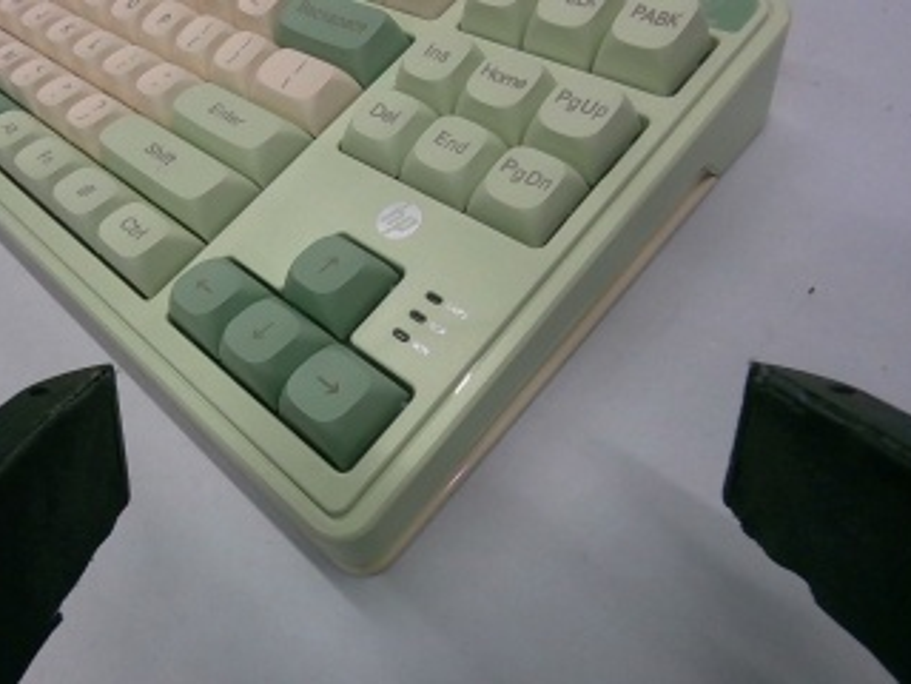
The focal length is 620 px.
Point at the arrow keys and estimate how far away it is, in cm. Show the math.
Position in the image: (283, 334)
Endpoints: (239, 378), (296, 315)
Size in pixels = √((296 - 239)² + (378 - 315)²) = 85 px
Physical size ≈ 1.6 cm
Distance from the camera = focal length · physical size / size in pixels = 620 · 1.6 / 85 = 11.7 cm
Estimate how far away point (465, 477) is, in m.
0.125
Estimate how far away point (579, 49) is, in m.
0.138
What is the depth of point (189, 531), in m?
0.131
